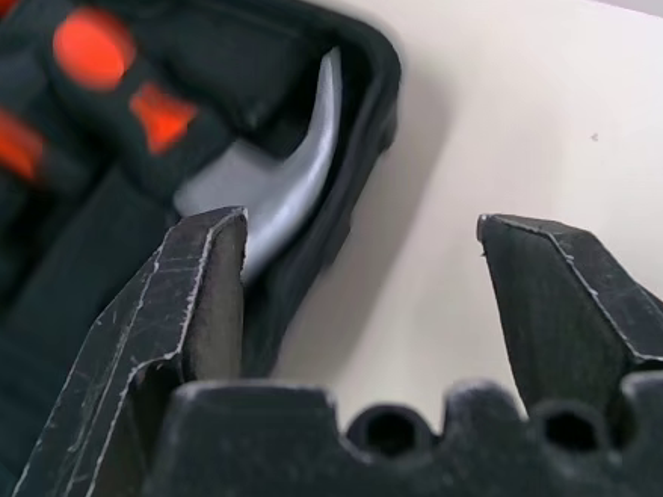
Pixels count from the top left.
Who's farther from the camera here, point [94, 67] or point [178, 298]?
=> point [94, 67]
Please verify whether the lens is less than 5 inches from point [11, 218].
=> nope
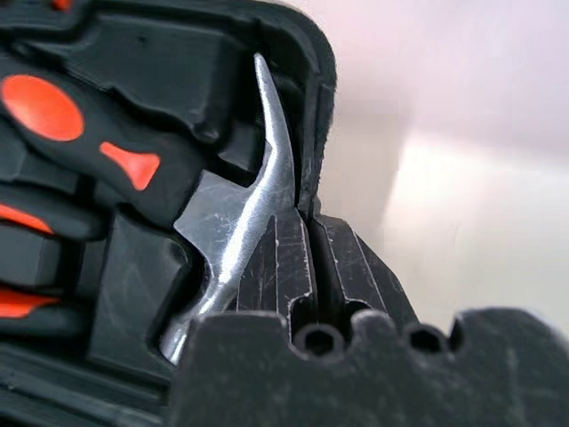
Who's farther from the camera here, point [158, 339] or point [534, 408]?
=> point [158, 339]
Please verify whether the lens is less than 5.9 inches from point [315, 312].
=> yep
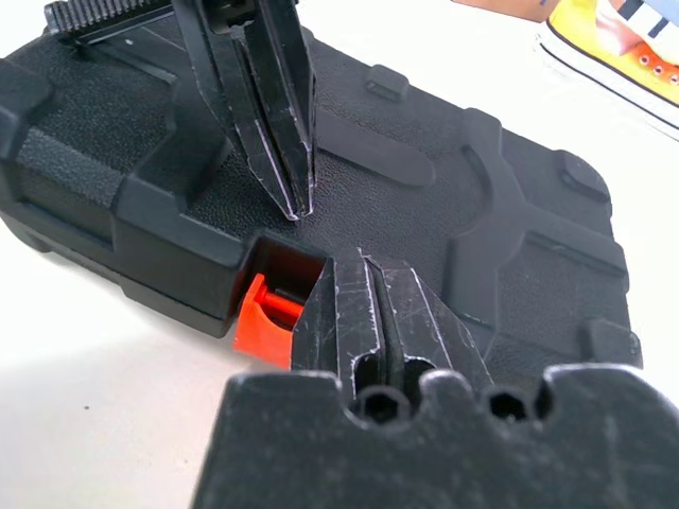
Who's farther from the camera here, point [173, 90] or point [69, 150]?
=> point [173, 90]
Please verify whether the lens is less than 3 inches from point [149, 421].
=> nope
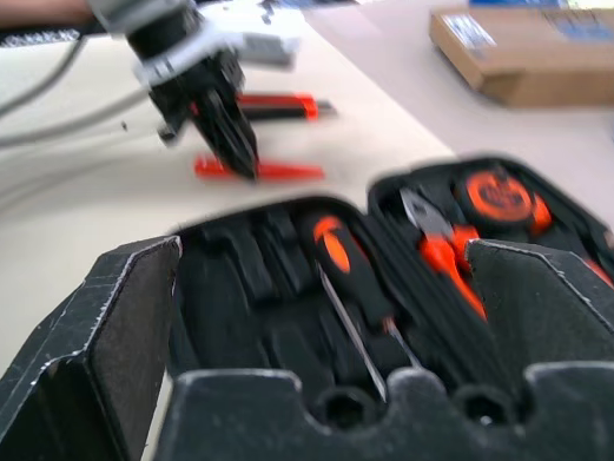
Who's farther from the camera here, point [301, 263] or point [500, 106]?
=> point [500, 106]
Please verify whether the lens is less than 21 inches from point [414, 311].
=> yep
